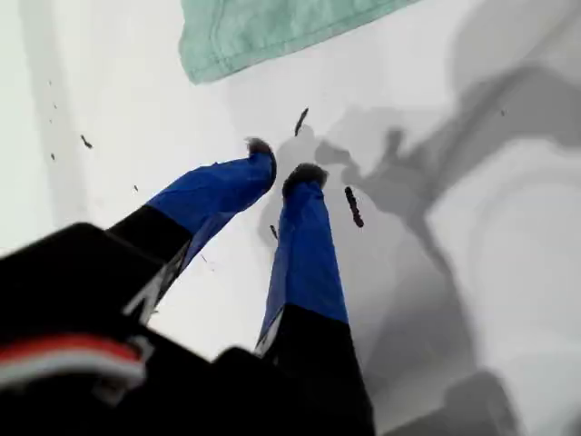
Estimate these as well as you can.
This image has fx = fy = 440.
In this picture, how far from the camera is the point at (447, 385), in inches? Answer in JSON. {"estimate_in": 7}
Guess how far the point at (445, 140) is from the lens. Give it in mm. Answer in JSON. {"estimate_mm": 162}
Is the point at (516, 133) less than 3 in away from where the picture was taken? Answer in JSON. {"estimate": false}
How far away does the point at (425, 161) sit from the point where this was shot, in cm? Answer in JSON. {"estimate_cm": 17}
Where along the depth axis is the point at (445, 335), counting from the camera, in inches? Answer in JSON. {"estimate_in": 7}
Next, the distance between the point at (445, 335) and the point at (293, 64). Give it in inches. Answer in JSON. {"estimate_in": 5}
